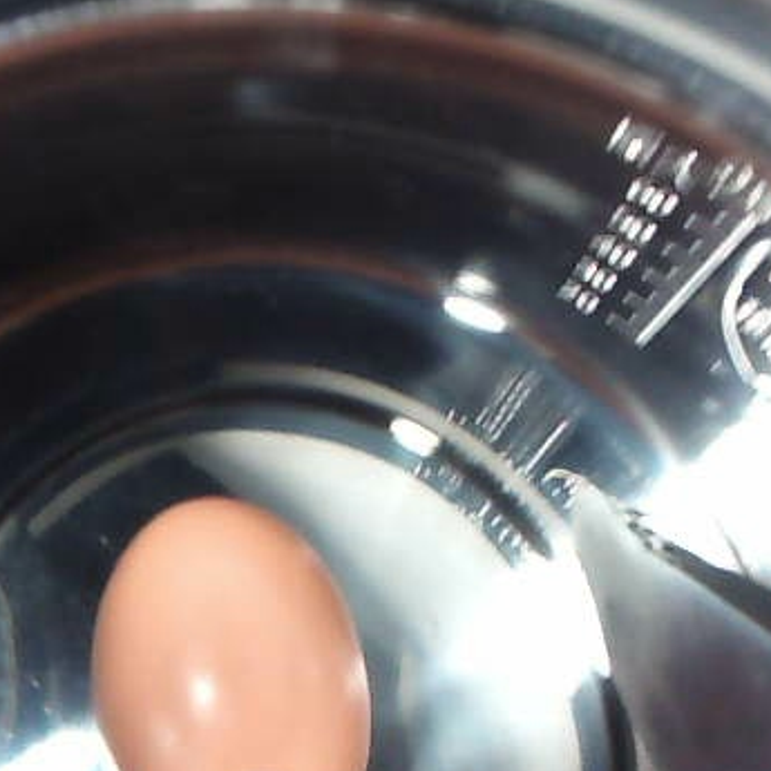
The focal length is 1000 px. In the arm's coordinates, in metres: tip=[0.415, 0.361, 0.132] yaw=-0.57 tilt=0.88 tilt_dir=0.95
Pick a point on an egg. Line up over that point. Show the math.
Egg: at (229, 658)
Going straight down, the gripper lands at: (230, 566)
Offset right in the image ≈ 0.000 m
Offset up in the image ≈ -0.013 m
Image right, in the arm's axes = (cos(yaw), sin(yaw)) = (cos(-0.57), sin(-0.57)) = (0.842, -0.540)
Image up, in the arm's axes = (-sin(yaw), cos(yaw)) = (0.540, 0.842)
Move = offset right × image right + offset up × image up = 0.000 × (0.842, -0.540) + (-0.013) × (0.540, 0.842) = (-0.007, -0.011) m
Goal = tip + move = (0.415, 0.361) + (-0.007, -0.011) = (0.408, 0.350) m
Distance to move = √((-0.007)² + (-0.011)²) = 0.013 m
Lined up before moving (within 0.02 m)? 0.013 < 0.02, so yes
